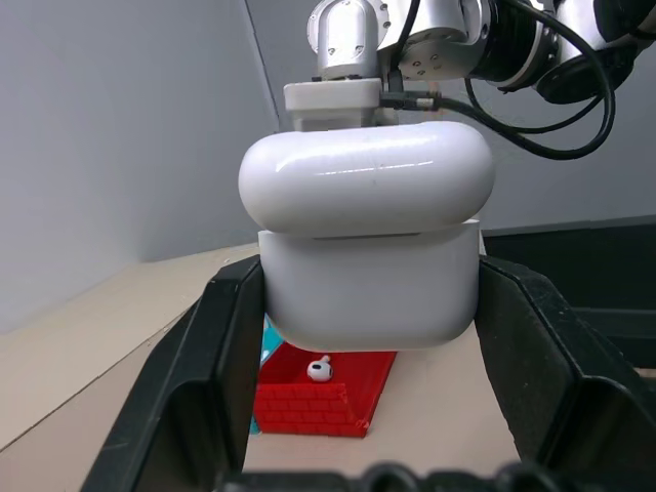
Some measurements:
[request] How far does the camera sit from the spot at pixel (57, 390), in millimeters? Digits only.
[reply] 393
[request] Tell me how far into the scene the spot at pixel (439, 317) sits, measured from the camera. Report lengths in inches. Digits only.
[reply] 3
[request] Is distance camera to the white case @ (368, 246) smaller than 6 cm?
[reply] nope
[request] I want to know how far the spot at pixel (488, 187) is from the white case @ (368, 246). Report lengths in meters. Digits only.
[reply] 0.03
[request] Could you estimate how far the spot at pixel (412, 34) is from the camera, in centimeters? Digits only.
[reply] 26
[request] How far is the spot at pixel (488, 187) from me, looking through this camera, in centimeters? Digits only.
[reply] 8
